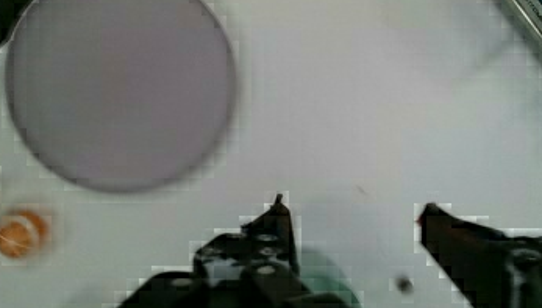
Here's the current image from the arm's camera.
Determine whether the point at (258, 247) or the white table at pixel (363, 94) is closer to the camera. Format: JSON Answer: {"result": "point at (258, 247)"}
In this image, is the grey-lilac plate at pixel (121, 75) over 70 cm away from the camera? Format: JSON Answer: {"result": false}
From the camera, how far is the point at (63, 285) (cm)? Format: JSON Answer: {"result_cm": 54.2}
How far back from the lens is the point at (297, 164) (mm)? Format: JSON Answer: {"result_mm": 540}
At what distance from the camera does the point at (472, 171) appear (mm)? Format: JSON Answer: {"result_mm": 539}
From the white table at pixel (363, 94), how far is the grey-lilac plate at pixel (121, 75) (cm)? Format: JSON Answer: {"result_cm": 26.7}
